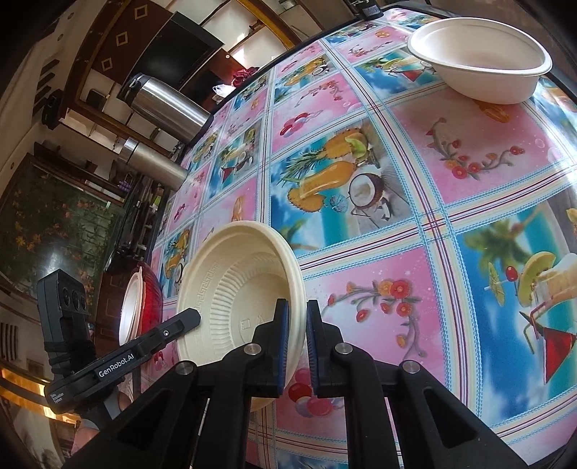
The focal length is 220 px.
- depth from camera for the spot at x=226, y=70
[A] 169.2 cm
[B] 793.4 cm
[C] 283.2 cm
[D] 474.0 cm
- [A]
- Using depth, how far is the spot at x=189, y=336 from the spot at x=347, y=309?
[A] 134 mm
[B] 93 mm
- [A]
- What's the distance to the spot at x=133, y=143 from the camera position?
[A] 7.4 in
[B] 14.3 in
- [B]
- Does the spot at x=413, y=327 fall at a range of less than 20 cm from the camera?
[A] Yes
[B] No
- [A]
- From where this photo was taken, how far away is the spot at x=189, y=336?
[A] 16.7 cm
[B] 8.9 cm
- [A]
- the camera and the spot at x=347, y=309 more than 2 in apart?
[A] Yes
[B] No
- [A]
